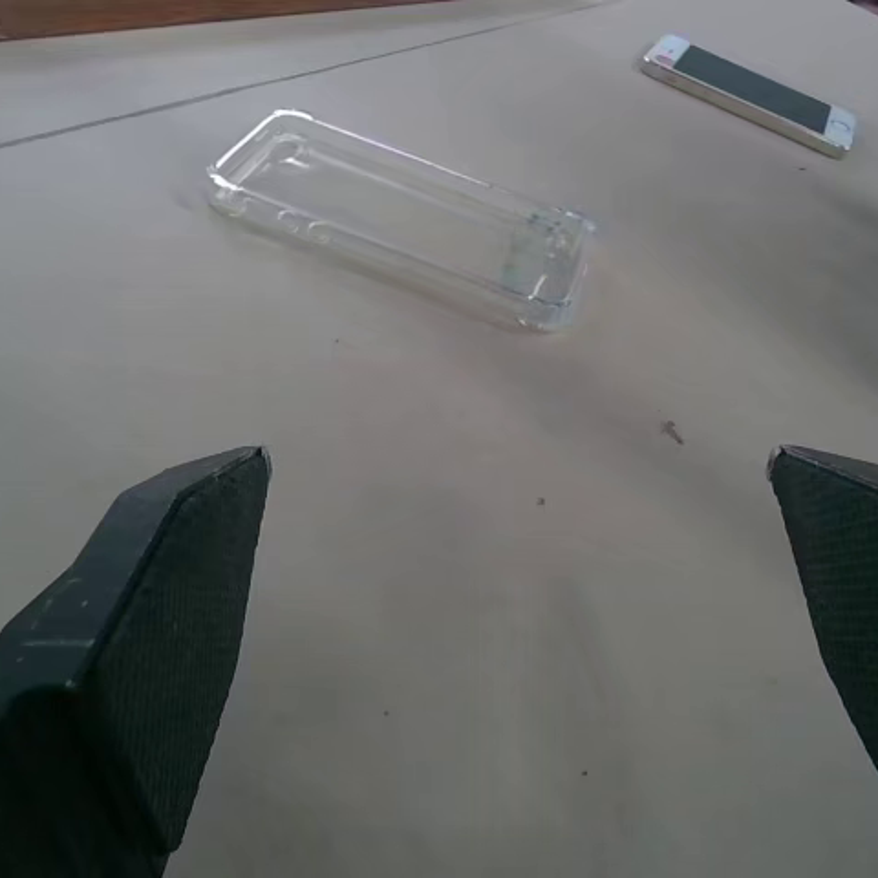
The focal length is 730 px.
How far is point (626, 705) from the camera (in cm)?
14.1
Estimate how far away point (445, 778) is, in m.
0.121
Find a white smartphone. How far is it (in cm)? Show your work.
Position in the image: (798, 117)
Endpoints: (650, 50), (851, 139)
Size in pixels = sqrt((851 - 650)^2 + (139 - 50)^2) = 220 px
True size ≈ 11.3 cm
Depth = focal length * true size / size in pixels = 730 * 11.3 / 220 = 37.5 cm
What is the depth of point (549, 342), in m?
0.209
